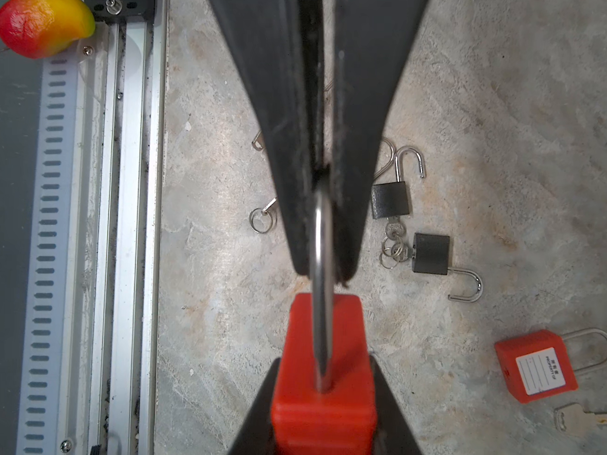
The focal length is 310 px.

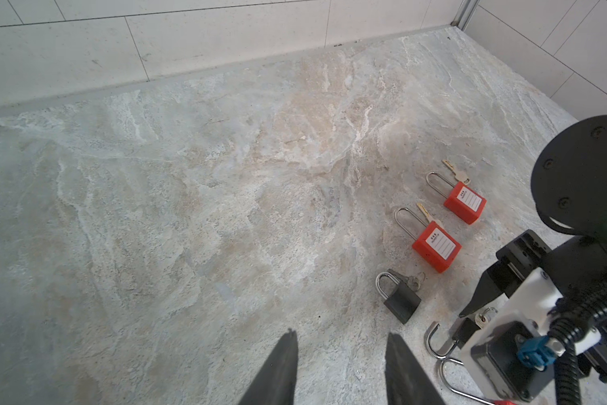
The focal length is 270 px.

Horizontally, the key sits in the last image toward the right.
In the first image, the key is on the right.
